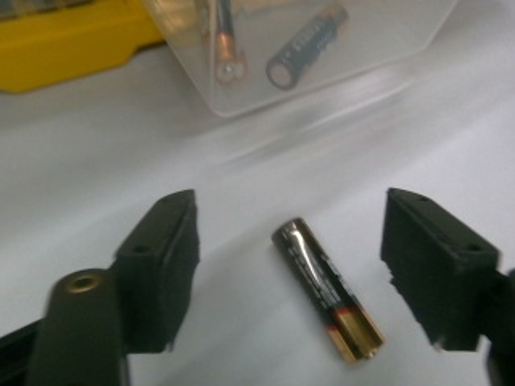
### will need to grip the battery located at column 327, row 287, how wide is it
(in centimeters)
1.2 cm

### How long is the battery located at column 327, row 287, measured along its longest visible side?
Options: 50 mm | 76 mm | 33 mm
50 mm

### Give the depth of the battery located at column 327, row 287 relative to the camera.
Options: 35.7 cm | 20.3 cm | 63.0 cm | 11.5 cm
11.5 cm

